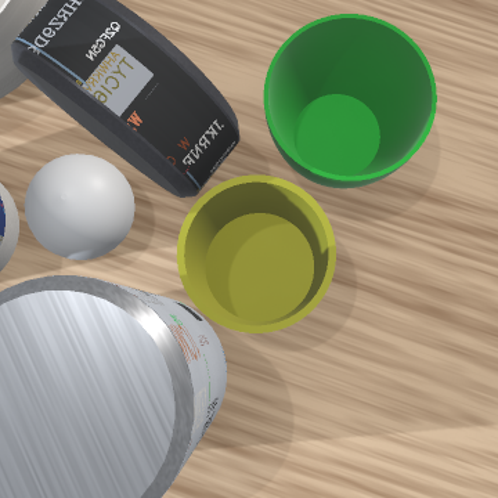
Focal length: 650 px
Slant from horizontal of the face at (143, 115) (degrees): 32 deg
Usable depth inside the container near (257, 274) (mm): 53 millimetres
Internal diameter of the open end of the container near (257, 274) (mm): 50 millimetres
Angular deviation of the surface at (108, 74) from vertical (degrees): 80 deg
